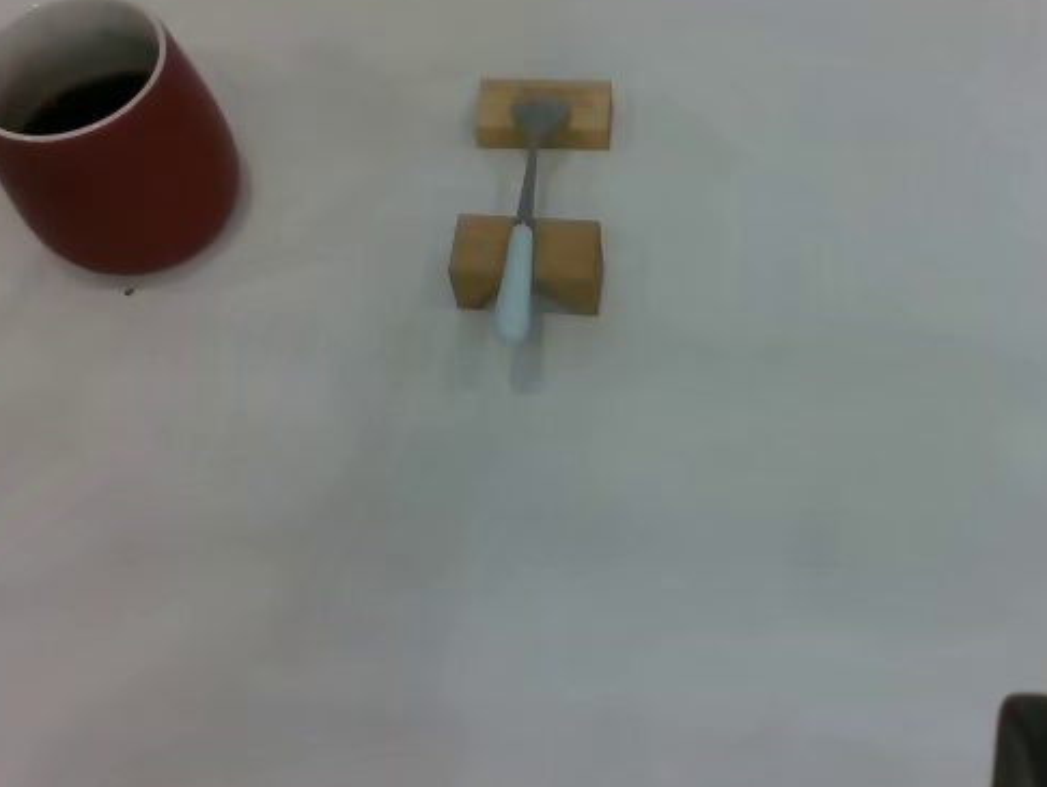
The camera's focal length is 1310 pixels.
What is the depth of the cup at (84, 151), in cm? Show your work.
True size ≈ 9.1 cm
Edge pixels: (13, 204), (197, 69)
Size in the image = √((197 - 13)² + (204 - 69)²) = 228 px
Distance from the camera = focal length · true size / size in the image = 1310 · 9.1 / 228 = 52.3 cm
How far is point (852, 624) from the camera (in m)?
0.487
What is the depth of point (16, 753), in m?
0.465
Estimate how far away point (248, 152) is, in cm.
59.9
